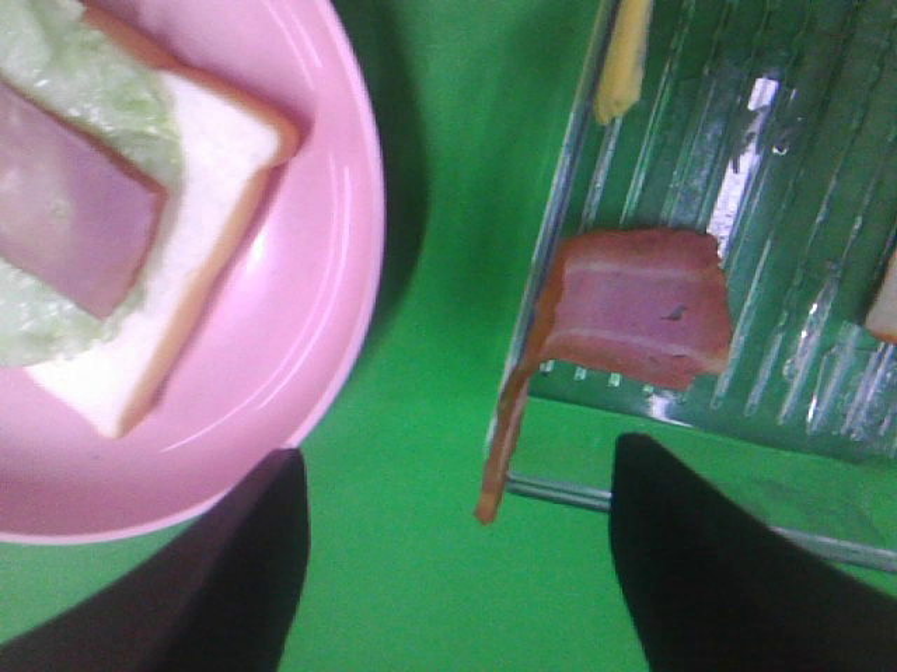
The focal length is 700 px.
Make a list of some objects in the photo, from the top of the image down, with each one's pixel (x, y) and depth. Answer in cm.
yellow food piece: [620, 86], 12.4 cm
white bread slice: [231, 140], 18.4 cm
slice of ham: [77, 217], 18.1 cm
slice of ham: [645, 305], 21.0 cm
white bread slice: [880, 321], 20.4 cm
pink plate: [282, 331], 22.1 cm

